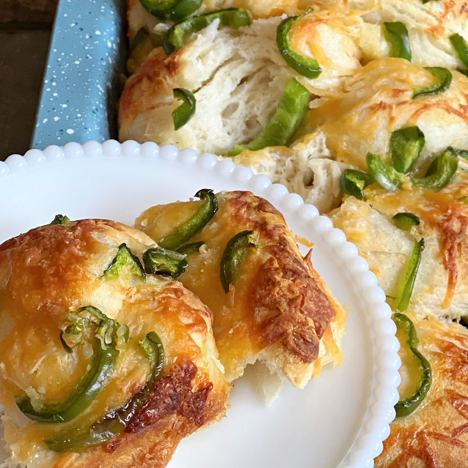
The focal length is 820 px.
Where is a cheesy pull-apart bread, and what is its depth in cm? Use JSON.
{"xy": [252, 284], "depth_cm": 28.3}
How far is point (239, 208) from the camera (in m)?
0.304
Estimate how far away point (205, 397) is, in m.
0.259
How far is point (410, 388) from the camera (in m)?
0.326
